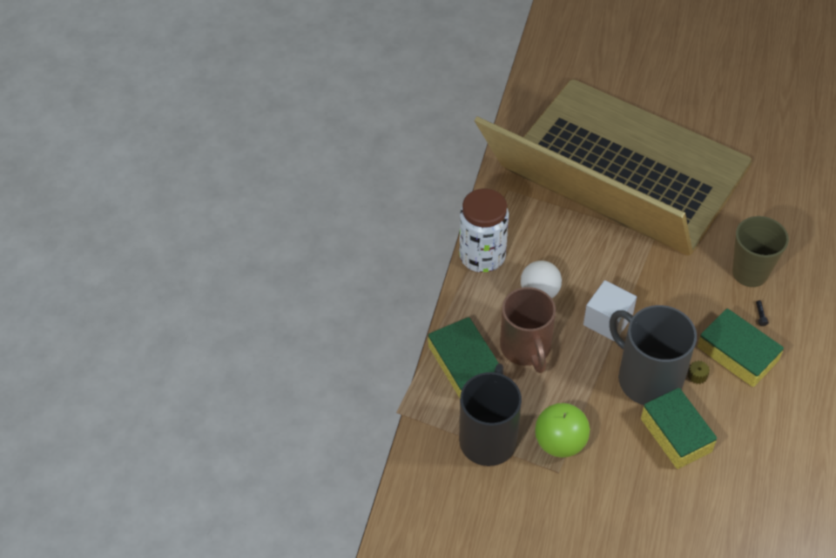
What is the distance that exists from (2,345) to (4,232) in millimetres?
288

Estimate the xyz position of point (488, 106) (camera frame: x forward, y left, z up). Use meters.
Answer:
(2.882, -0.158, 0.387)

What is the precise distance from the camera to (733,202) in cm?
190.9

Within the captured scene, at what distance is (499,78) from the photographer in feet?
9.628

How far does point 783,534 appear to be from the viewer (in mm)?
1594

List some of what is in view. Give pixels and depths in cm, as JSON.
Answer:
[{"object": "laptop", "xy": [624, 158], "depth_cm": 194.6}, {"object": "cup", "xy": [760, 243], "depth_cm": 181.6}]

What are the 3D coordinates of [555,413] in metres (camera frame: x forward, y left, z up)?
(1.625, -0.174, -0.171)

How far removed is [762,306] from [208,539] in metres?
1.067

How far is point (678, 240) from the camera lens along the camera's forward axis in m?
1.789

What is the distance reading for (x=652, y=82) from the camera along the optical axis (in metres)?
2.058

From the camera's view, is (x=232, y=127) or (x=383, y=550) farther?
(x=232, y=127)

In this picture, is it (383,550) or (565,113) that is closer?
(383,550)

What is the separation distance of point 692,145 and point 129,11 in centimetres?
164.1

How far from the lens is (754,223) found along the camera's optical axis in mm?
1791

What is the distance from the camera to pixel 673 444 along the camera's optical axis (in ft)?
5.342

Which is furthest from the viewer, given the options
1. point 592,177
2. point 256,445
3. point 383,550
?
point 256,445

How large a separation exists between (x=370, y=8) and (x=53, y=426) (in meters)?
1.278

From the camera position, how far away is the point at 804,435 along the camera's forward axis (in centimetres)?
167.6
